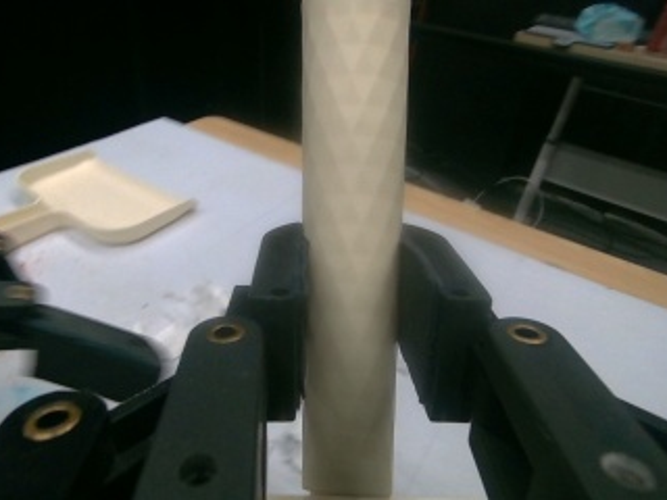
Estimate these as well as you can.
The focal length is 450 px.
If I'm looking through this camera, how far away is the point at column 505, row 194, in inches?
71.4
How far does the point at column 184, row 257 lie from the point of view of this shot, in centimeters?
39.9
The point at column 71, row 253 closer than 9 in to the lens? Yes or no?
No.
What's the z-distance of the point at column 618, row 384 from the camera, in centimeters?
33.5
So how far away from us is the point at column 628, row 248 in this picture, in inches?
66.2
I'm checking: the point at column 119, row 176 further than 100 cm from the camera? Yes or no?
No.
